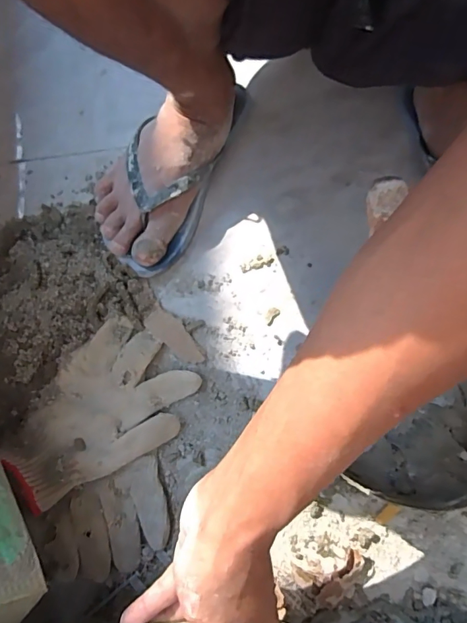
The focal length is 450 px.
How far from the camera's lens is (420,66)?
351 millimetres

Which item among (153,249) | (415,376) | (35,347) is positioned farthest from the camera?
(153,249)

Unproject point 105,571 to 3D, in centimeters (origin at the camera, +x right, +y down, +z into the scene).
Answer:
(-11.0, 22.4, 36.4)

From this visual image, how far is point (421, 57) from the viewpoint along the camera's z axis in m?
0.34

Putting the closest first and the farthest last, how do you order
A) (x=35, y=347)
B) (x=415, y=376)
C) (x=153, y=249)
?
(x=415, y=376) < (x=35, y=347) < (x=153, y=249)

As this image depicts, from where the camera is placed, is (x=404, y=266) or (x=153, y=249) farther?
(x=153, y=249)

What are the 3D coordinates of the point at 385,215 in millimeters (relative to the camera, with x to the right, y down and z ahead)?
(116, -72, 367)

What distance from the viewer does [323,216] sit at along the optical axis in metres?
0.51

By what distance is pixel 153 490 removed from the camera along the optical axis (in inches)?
15.16

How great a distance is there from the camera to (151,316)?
452mm

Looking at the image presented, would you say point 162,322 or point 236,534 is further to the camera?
point 162,322

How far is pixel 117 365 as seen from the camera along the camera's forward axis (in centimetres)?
42.2

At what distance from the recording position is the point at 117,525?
377 millimetres

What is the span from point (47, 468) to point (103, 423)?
0.06m

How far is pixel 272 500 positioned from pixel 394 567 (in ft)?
0.75

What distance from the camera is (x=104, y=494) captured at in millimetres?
385

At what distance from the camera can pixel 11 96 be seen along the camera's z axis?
557mm

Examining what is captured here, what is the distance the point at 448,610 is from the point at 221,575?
25.3cm

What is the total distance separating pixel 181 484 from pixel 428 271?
29.5cm

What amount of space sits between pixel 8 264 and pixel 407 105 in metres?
0.46

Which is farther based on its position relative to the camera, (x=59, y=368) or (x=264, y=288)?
(x=264, y=288)

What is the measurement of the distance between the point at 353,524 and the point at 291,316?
203 mm

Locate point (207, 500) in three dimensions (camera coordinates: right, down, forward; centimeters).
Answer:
(-1.5, 11.0, 25.3)
